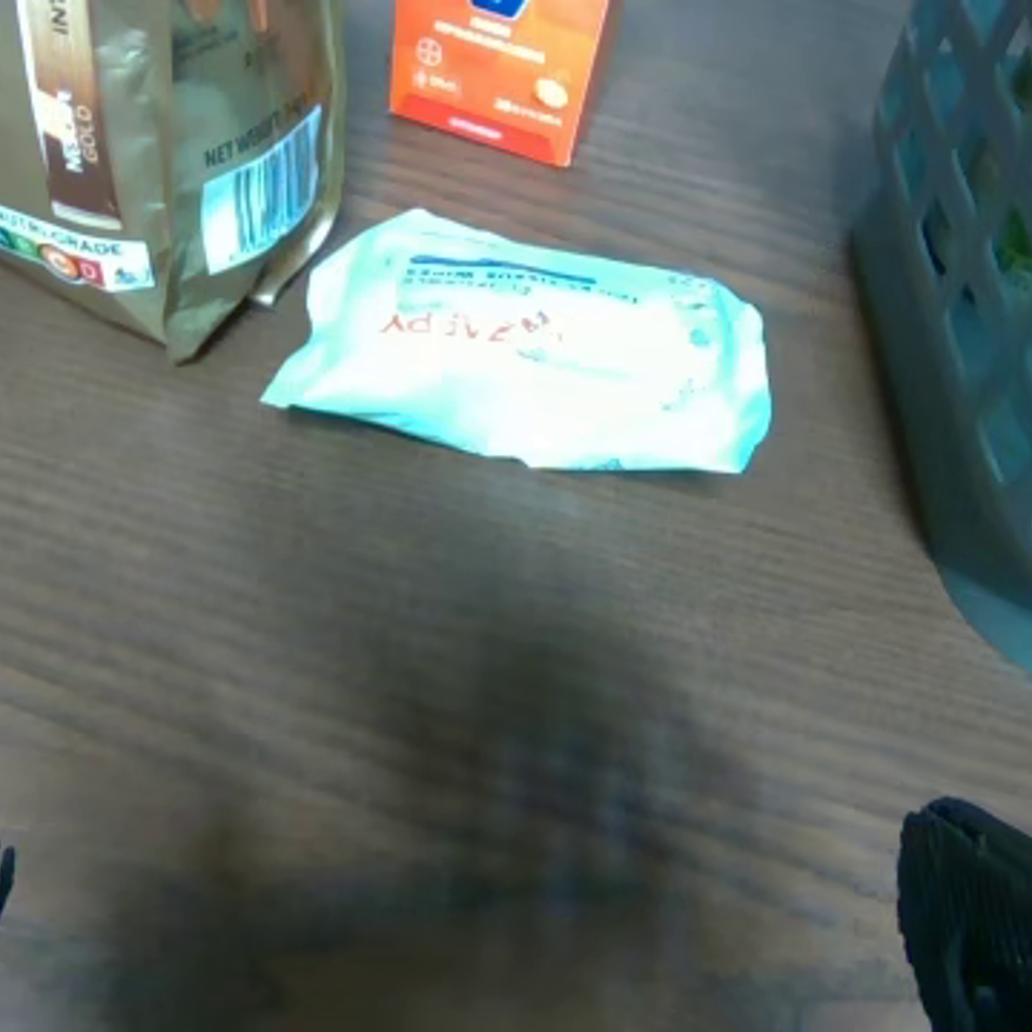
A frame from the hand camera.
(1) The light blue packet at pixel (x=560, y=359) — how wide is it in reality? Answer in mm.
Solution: roughly 58 millimeters
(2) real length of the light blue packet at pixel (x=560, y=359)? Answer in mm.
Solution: roughly 128 millimeters
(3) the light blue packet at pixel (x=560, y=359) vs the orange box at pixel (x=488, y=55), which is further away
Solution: the orange box
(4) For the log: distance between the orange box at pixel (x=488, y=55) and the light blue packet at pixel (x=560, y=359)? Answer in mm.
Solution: roughly 130 millimeters
